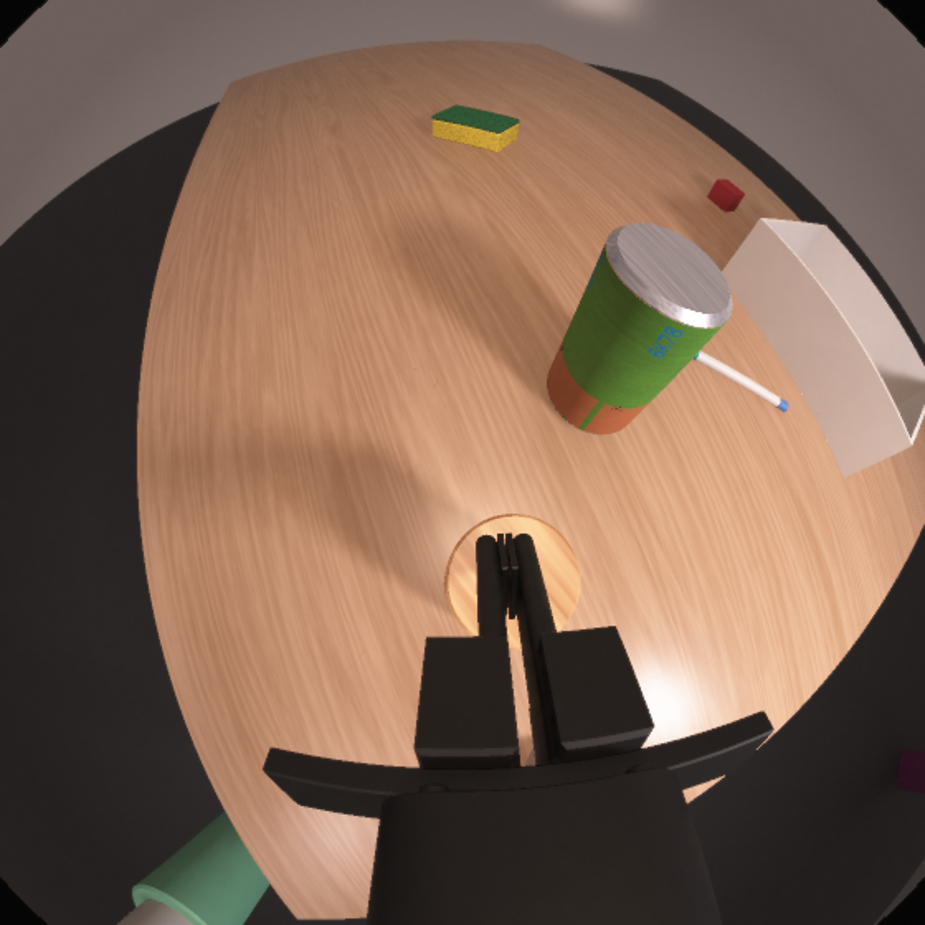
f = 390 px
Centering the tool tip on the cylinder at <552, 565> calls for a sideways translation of 2.0 centimeters right.
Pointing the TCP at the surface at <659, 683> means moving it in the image down.
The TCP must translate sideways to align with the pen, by 21.8 centimeters right.
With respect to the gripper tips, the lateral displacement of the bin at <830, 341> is 31.1 centimeters right.
